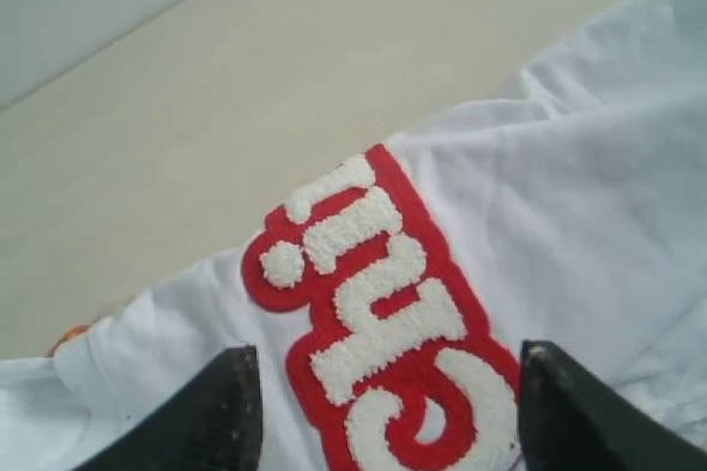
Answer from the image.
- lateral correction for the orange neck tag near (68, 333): left
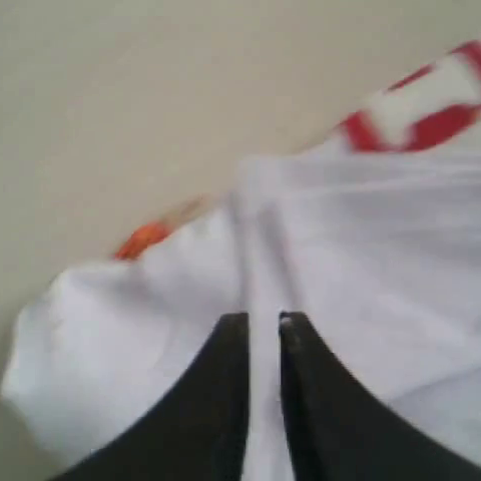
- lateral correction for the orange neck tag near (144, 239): left
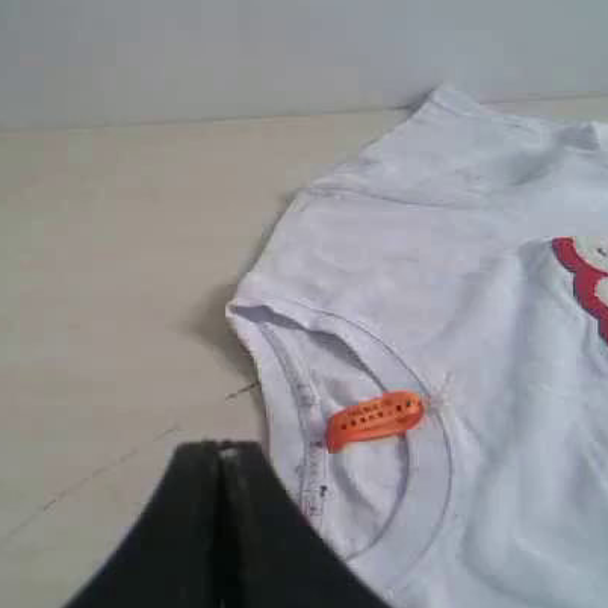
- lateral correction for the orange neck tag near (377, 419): right
